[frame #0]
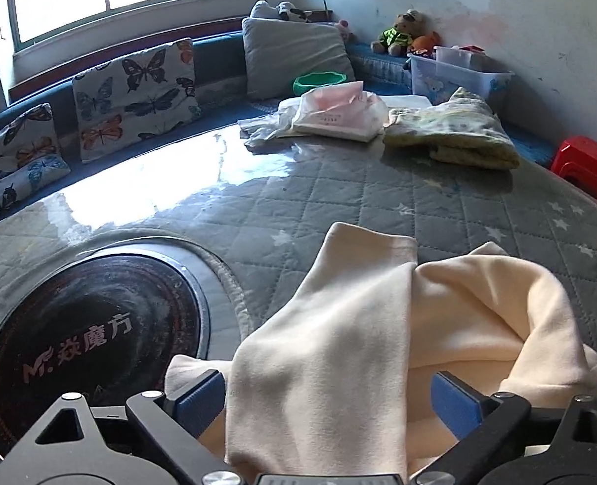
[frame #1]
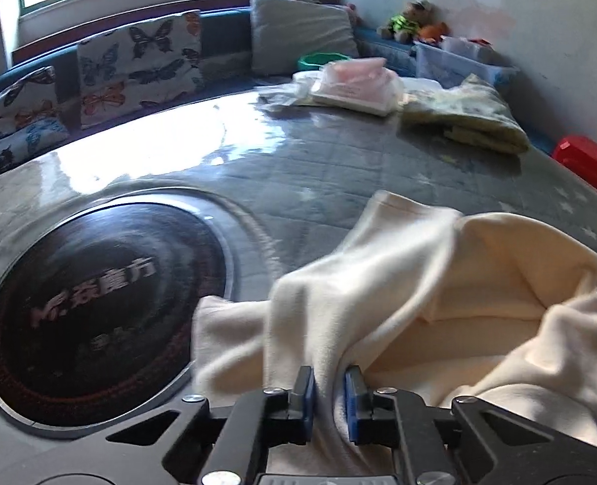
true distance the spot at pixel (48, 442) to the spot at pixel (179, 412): 15.7 centimeters
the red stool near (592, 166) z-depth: 95.5 centimeters
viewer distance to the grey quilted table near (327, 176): 36.5 centimeters
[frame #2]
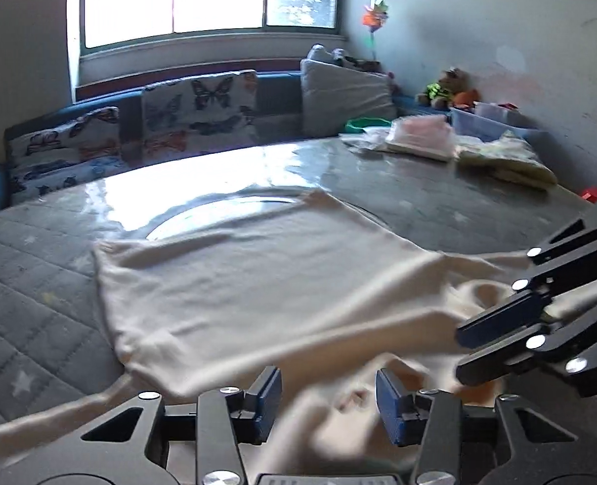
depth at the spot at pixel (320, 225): 39.6 centimeters
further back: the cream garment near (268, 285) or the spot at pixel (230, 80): The spot at pixel (230, 80)
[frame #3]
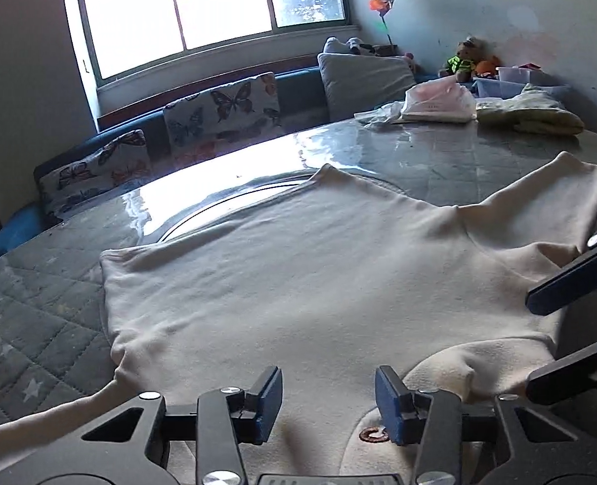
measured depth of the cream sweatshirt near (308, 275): 26.4 centimeters
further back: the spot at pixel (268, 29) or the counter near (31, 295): The spot at pixel (268, 29)
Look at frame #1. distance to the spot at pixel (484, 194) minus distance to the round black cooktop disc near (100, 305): 11.6 centimeters
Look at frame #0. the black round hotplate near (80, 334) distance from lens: 25.8 centimeters
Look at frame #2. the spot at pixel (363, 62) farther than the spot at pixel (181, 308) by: 198.1 centimeters
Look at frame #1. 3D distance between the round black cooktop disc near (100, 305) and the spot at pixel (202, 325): 9.7 centimeters
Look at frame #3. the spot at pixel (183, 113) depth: 172.2 centimeters
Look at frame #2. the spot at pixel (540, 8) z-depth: 126.1 centimeters
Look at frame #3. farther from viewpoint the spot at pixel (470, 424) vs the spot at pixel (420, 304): The spot at pixel (420, 304)
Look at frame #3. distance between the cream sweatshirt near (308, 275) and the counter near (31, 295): 33.7 centimeters
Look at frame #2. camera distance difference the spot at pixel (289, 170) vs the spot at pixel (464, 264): 26.0 centimeters
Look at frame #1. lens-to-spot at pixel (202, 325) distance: 20.4 centimeters
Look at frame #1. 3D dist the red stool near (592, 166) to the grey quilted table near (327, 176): 115.8 centimeters
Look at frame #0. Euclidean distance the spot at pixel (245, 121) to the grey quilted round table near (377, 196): 28.6 centimeters
